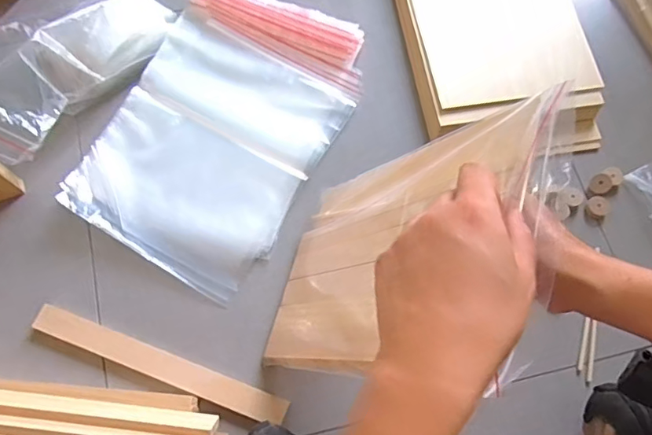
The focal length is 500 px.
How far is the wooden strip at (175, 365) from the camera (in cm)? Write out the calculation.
Edges: (35, 315), (284, 416)
Physical size ~ 29.6 cm
Size in pixels = sqrt((284 - 35)**2 + (416 - 315)**2) = 269 px
Distance from the camera = focal length * physical size / size in pixels = 500 * 29.6 / 269 = 55.0 cm
